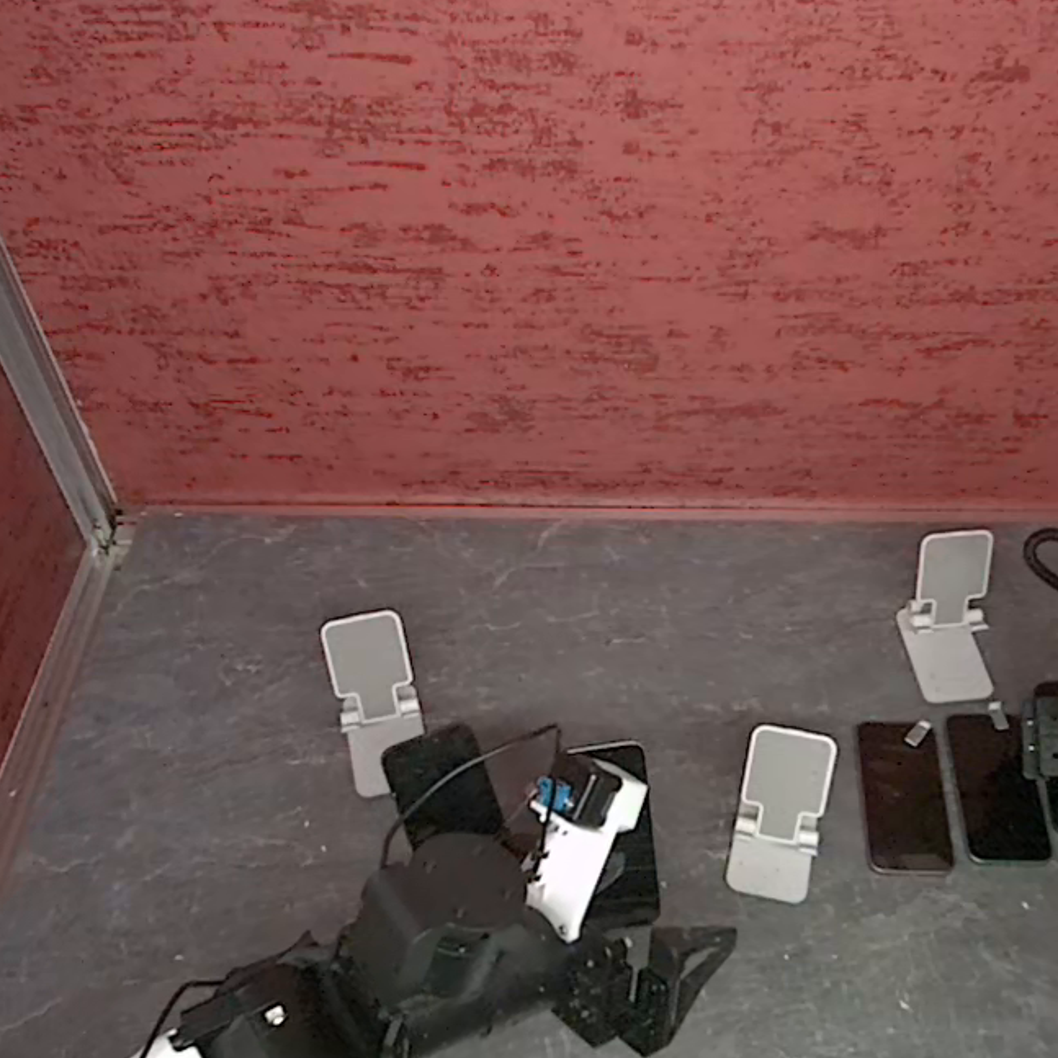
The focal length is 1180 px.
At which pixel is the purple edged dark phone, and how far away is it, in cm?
(905, 811), 100.8 cm
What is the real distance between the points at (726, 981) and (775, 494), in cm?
54.1
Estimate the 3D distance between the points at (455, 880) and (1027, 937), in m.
0.591
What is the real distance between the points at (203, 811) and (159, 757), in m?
0.079
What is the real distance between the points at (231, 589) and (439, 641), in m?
0.224
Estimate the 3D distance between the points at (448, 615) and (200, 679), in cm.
23.8
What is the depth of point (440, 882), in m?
0.541
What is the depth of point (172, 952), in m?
0.931
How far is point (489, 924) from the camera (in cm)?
52.9
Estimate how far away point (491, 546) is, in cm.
121.2
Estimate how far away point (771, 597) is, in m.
1.167
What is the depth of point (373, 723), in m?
1.018
